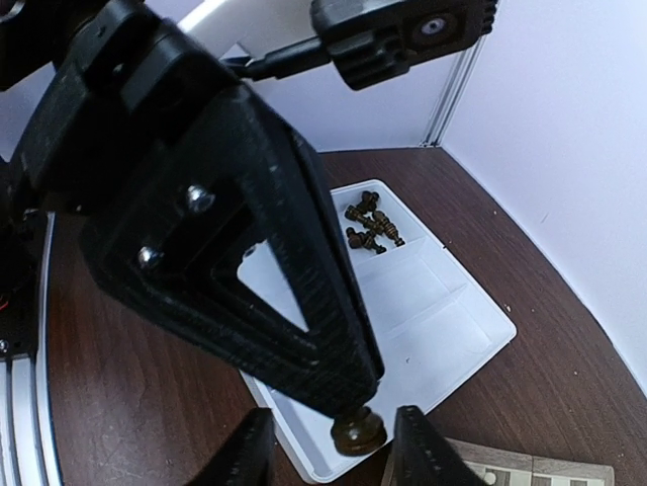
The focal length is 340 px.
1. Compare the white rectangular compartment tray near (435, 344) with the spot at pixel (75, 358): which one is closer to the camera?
It's the spot at pixel (75, 358).
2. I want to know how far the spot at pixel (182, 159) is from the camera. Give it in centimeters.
Looks like 7.1cm.
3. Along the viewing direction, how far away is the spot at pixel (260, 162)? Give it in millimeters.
That's 70mm.
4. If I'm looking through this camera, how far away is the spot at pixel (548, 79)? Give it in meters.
0.467m or so.
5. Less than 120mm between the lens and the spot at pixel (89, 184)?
Yep
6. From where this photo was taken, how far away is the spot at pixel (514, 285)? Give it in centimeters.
Roughly 44.5cm.
